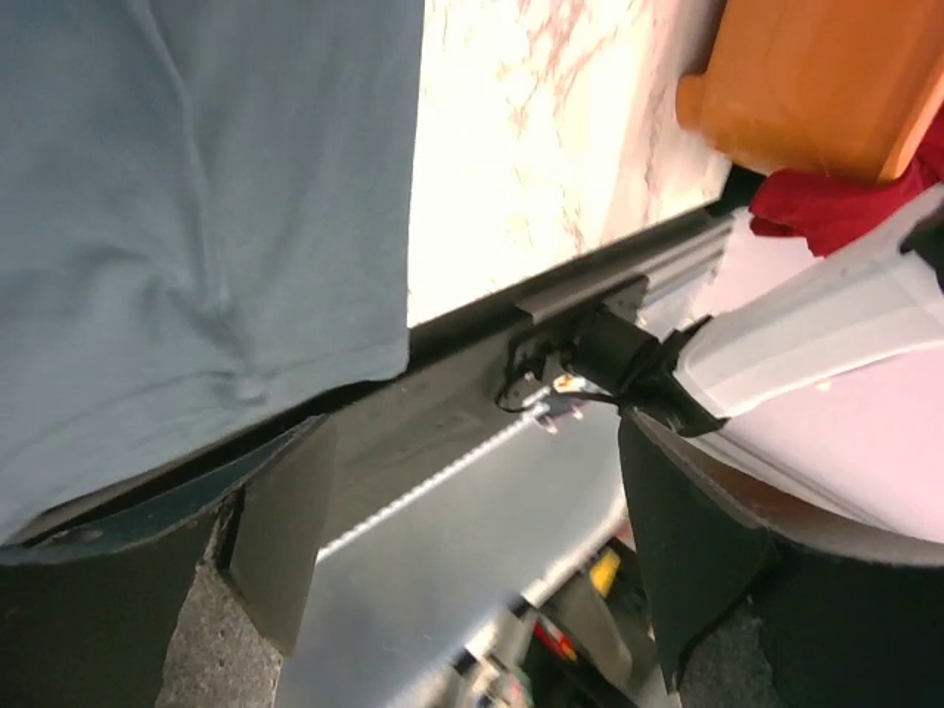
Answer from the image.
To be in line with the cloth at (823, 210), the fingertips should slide 23.2 cm right.
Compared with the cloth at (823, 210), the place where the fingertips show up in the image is lower.
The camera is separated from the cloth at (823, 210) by 38.3 cm.
